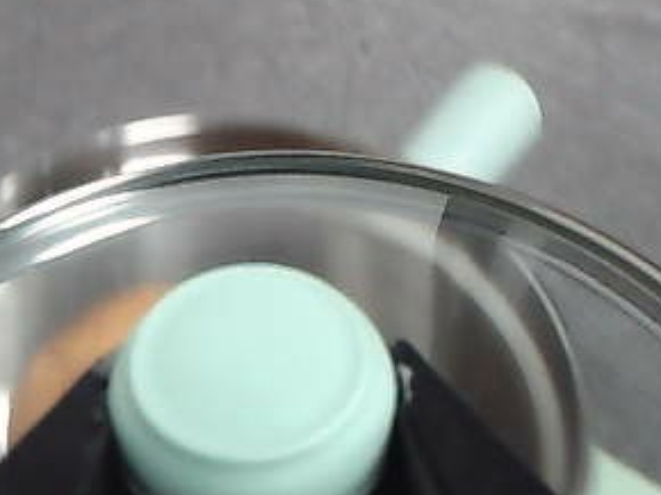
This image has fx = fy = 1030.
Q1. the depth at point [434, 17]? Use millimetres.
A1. Around 578 millimetres.

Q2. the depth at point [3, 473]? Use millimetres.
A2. Around 92 millimetres.

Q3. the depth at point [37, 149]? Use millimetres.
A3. Around 478 millimetres.

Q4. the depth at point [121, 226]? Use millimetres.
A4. Around 189 millimetres.

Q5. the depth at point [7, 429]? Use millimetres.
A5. Around 168 millimetres.

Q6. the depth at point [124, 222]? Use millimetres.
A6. Around 190 millimetres.

